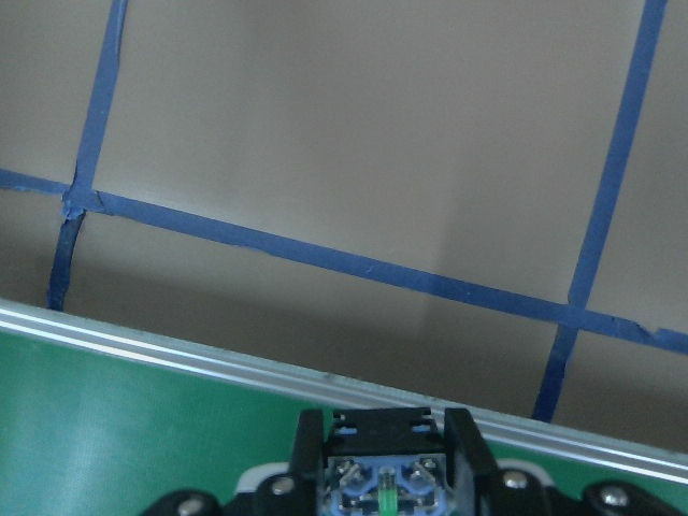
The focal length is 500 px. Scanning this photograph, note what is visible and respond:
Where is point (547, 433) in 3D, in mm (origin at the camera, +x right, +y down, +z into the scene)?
(76, 66, 189)

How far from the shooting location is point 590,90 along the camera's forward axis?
0.765 ft

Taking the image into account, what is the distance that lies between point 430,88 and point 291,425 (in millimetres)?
161

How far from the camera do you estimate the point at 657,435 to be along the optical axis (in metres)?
0.245

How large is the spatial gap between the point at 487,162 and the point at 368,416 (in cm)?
13.8

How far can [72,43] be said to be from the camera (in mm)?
235

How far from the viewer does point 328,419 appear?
179 mm

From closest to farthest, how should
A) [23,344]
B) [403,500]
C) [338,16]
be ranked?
[403,500], [23,344], [338,16]

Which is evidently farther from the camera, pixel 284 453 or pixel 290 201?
pixel 290 201

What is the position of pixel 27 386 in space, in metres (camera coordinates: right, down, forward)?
(-0.115, 0.046, 0.180)

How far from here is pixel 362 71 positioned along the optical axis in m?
0.234

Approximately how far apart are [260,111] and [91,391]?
140 millimetres

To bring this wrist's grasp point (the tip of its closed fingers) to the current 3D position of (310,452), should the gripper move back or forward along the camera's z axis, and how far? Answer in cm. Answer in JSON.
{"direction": "back", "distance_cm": 3.0}

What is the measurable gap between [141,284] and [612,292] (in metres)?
0.227

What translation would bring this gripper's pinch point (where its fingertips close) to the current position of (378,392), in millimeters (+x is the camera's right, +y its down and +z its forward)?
(1, -6, 33)

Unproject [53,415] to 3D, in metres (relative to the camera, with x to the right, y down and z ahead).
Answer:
(-0.107, 0.057, 0.181)

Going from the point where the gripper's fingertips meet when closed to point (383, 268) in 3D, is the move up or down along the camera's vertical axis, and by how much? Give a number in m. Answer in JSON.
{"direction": "up", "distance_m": 0.053}

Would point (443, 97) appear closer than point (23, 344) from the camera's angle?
No

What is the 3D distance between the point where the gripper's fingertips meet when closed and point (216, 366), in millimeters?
65

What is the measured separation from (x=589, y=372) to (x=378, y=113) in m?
0.161

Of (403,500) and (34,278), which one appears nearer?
(403,500)

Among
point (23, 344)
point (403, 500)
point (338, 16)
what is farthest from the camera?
point (338, 16)

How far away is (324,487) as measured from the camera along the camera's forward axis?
0.446 ft

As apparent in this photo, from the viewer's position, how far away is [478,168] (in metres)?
0.237

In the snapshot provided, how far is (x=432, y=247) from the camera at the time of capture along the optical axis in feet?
0.786

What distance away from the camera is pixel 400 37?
233 mm

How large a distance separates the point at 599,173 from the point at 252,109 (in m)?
0.167
